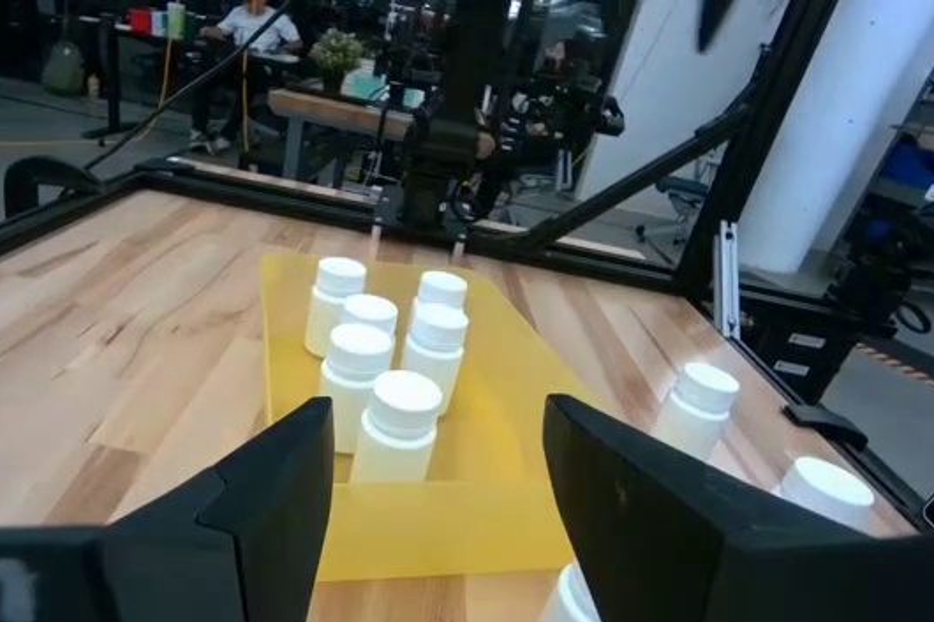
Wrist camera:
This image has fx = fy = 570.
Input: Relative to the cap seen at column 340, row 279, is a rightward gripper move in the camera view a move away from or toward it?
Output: away from
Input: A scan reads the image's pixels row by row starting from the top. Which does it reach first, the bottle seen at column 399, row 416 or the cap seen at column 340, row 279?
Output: the cap
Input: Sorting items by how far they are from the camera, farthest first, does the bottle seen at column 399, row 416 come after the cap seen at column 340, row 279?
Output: yes
